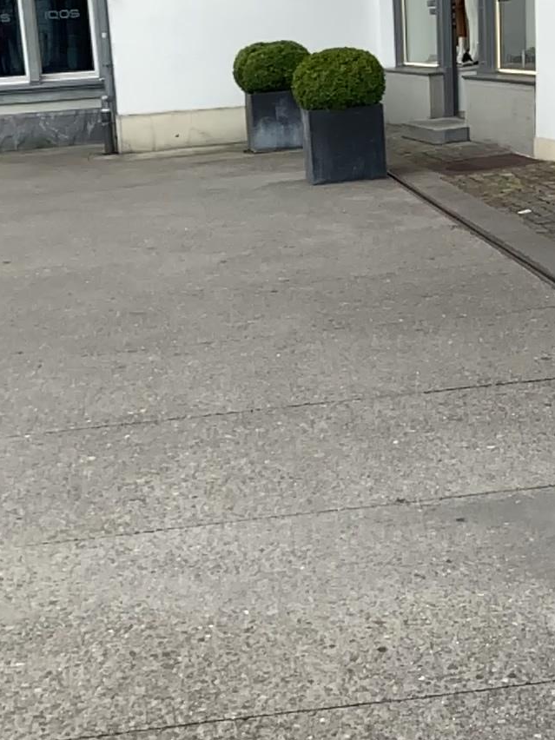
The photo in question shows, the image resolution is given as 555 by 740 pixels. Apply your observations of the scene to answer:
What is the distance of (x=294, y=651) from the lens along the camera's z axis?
10.2ft

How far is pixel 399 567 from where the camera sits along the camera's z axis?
139 inches

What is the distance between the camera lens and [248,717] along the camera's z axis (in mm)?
2844

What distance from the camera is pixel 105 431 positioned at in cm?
491

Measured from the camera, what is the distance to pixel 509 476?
4083mm
